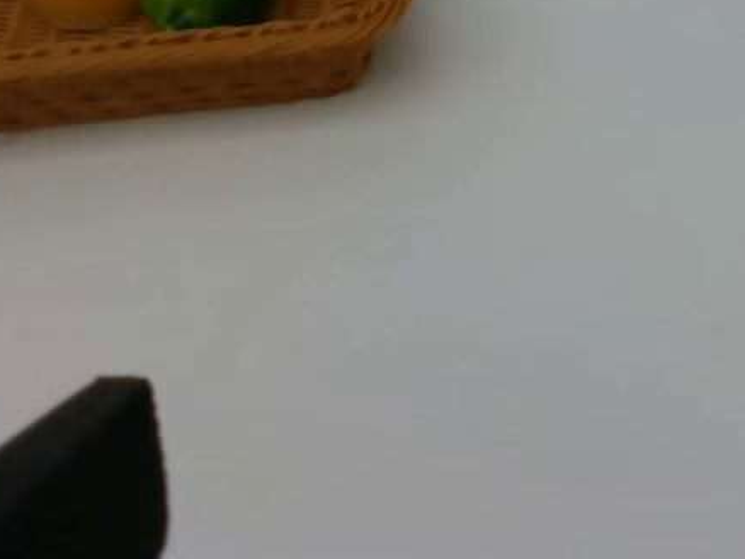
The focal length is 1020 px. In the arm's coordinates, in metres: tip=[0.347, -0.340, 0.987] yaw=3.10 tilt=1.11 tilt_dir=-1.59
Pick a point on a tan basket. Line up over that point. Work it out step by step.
Tan basket: at (181, 77)
Spot straight below the gripper: below the image
Error right in the image ≈ -0.172 m
Error up in the image ≈ 0.295 m
Image right, in the arm's axes = (cos(yaw), sin(yaw)) = (cos(3.10), sin(3.10)) = (-0.999, 0.042)
Image up, in the arm's axes = (-sin(yaw), cos(yaw)) = (-0.042, -0.999)
Move = error right · image right + error up · image up = -0.172 · (-0.999, 0.042) + 0.295 · (-0.042, -0.999) = (0.159, -0.302) m
New position = tip + move = (0.347, -0.340) + (0.159, -0.302) = (0.506, -0.642) m
Distance to move = √(0.159² + (-0.302)²) = 0.341 m
Already lined up (within 0.02 m)? 0.341 ≥ 0.02, so no
